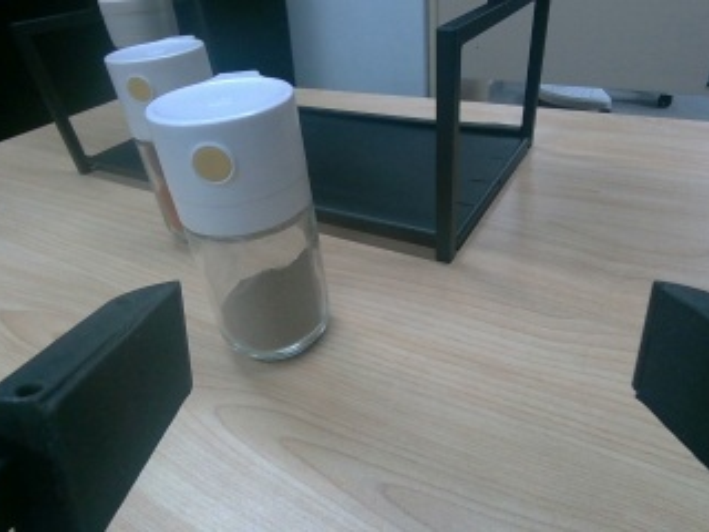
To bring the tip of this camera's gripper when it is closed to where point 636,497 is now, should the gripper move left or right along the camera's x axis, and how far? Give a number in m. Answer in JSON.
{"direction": "right", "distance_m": 0.100}

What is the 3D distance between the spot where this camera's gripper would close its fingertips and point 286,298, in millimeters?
135

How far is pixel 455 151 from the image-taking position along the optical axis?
0.272 metres

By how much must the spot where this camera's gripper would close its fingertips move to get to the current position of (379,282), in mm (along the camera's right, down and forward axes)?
(5, 4, 209)

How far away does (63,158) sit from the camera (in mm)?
584

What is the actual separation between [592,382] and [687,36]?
149.1cm

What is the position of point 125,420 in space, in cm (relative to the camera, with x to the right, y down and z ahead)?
(-3.4, 2.3, 7.3)

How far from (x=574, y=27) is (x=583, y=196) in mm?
1339

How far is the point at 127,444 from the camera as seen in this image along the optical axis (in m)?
0.074

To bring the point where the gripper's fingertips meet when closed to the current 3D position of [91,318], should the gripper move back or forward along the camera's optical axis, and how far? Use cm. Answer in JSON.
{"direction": "back", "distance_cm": 3.3}

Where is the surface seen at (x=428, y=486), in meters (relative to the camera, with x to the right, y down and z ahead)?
(0.032, 0.093, 0.202)

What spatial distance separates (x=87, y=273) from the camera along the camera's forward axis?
376 millimetres

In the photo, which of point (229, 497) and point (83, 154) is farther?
point (83, 154)

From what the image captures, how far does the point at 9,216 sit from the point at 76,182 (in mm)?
74

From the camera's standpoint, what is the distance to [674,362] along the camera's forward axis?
3.30 inches

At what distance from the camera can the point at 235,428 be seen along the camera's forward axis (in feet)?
0.794

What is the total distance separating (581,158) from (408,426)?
13.02 inches

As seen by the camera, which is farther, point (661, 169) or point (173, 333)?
point (661, 169)

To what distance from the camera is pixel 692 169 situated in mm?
396

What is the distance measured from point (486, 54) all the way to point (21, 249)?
161.3 centimetres

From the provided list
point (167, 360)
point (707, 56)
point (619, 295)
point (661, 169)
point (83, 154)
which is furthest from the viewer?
point (707, 56)

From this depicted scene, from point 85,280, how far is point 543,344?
12.86 inches

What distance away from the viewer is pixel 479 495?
0.195 m

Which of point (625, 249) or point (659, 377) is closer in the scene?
point (659, 377)

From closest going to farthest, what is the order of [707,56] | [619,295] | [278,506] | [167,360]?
[167,360], [278,506], [619,295], [707,56]

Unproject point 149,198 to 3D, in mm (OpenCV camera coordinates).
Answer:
(-199, -66, 475)

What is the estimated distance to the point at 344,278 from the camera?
330 millimetres
